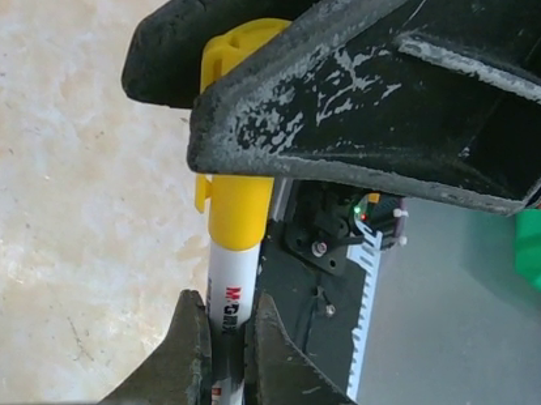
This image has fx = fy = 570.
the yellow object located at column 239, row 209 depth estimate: 10 centimetres
